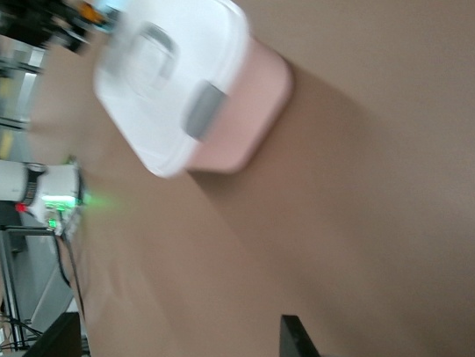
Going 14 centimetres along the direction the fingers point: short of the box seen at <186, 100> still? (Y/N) Y
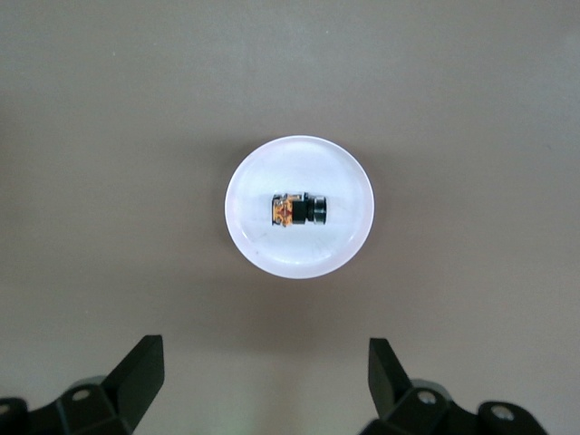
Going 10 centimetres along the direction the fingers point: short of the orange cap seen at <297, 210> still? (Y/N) Y
